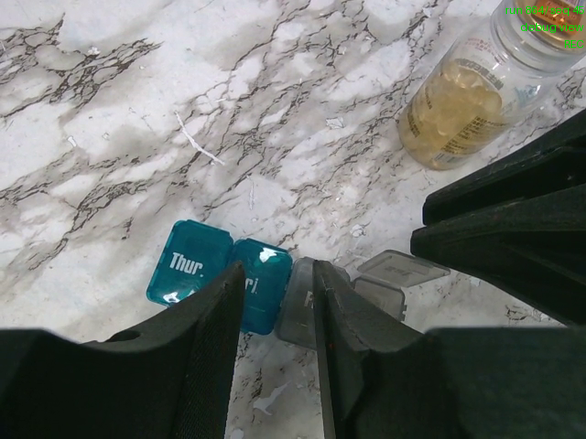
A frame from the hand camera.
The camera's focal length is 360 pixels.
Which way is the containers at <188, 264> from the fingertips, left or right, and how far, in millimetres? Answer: 40 to the left
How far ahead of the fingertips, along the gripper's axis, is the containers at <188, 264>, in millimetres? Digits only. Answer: 7
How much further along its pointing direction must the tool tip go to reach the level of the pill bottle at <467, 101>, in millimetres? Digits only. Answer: 69
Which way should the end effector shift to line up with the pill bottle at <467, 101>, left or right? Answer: right
